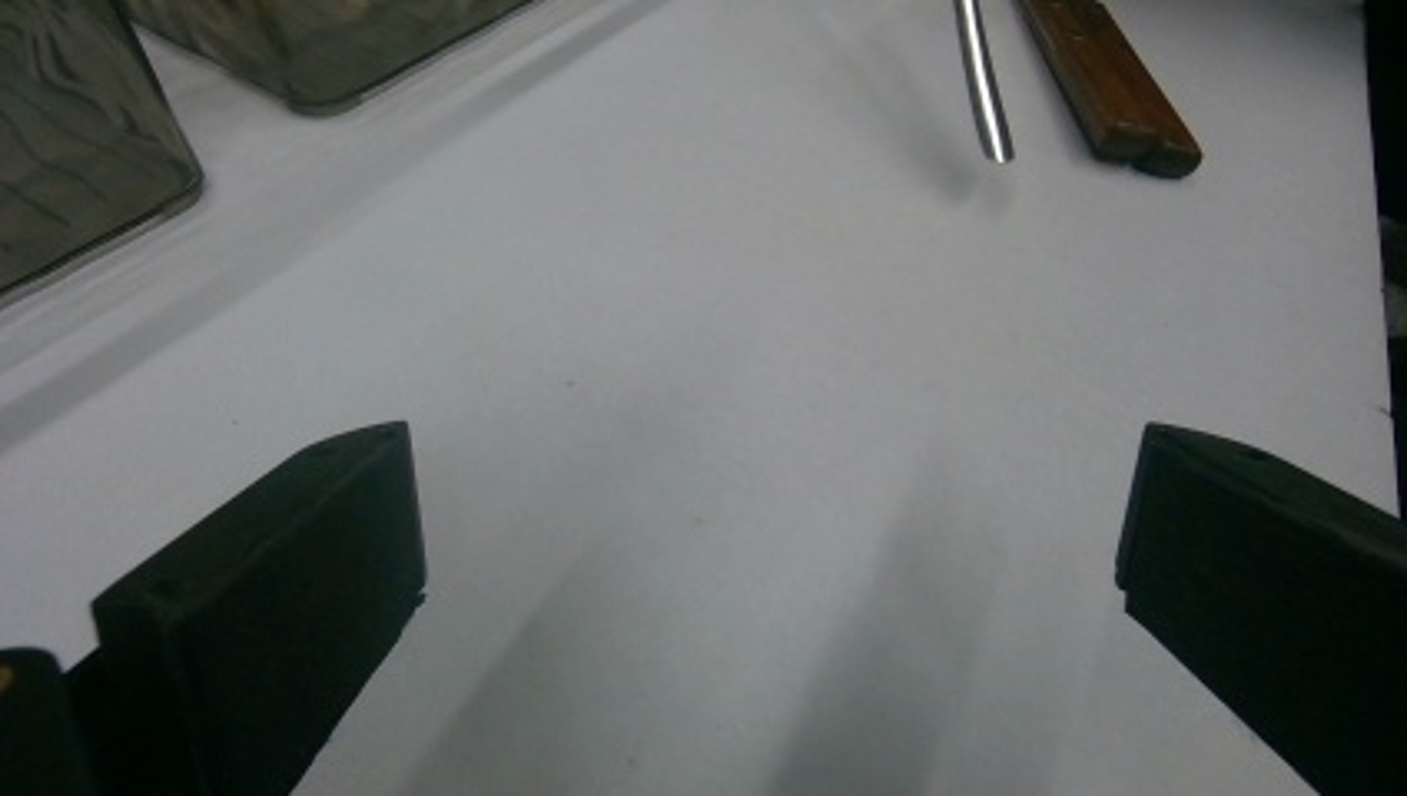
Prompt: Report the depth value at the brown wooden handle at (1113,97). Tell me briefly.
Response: The camera is 22 cm from the brown wooden handle at (1113,97).

